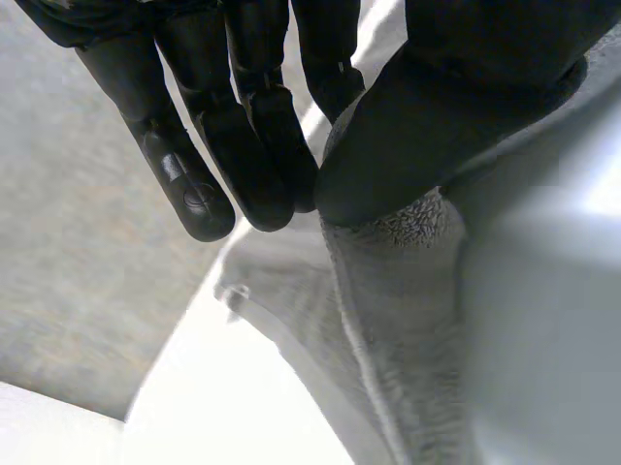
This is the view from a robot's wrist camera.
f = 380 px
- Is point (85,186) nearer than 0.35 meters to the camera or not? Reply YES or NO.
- NO
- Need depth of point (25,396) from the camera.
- 0.518 meters
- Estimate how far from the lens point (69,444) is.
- 0.480 meters
